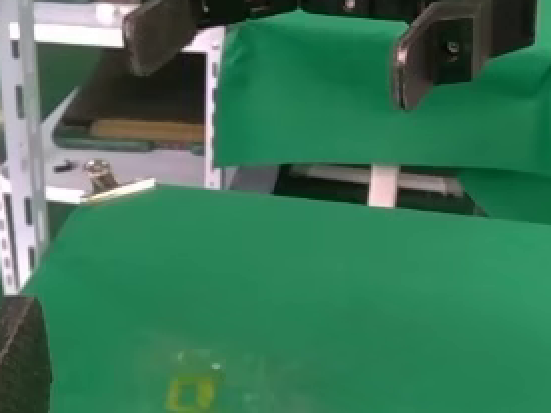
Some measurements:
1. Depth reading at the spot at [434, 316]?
678 mm.
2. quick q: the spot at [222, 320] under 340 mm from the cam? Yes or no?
no
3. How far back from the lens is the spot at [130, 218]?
Approximately 762 mm.
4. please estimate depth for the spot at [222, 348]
Depth: 628 mm.
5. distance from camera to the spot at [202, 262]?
Roughly 715 mm from the viewpoint.
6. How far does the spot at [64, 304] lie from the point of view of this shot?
It's 657 mm away.
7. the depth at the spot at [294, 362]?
621 mm or so.
